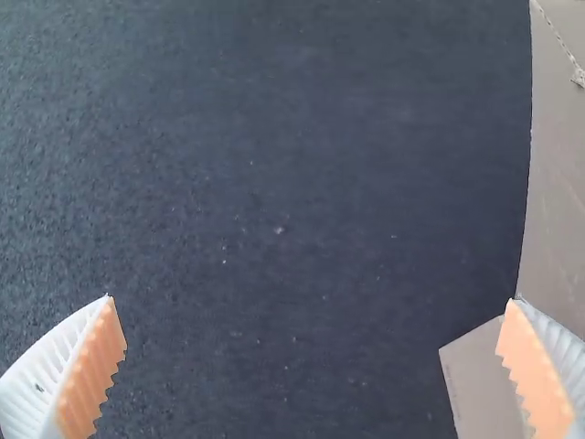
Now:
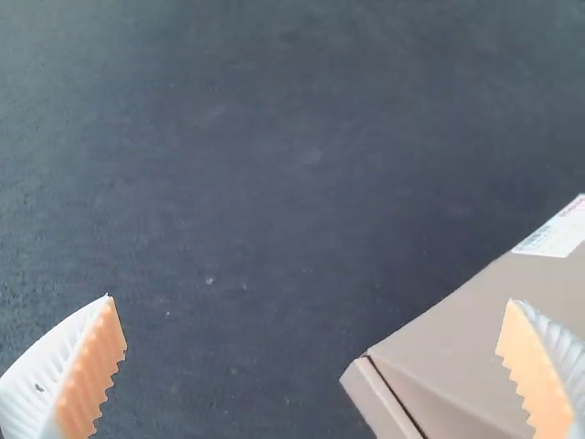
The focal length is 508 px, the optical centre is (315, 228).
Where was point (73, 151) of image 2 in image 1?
[133, 73]
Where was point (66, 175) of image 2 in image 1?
[121, 97]
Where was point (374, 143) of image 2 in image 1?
[468, 111]
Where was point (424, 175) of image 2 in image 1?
[517, 152]
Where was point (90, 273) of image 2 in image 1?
[136, 205]
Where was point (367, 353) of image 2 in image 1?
[476, 327]
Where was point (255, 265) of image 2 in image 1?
[332, 220]
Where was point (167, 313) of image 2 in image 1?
[223, 261]
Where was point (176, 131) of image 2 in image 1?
[255, 66]
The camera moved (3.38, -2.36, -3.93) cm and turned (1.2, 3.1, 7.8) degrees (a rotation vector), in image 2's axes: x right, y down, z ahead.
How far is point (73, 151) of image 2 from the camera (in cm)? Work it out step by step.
Match in image 1: (133, 73)
Lens distortion: too large to triangulate
Estimated depth ≈ 36.9 cm
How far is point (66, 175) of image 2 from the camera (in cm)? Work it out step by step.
Match in image 1: (121, 97)
Lens distortion: too large to triangulate
Estimated depth ≈ 35.9 cm
